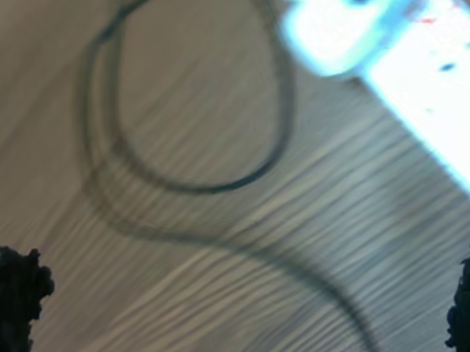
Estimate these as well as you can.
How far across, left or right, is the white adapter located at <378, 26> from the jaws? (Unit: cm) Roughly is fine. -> Right 7 centimetres.
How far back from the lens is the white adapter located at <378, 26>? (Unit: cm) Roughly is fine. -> 23 centimetres.
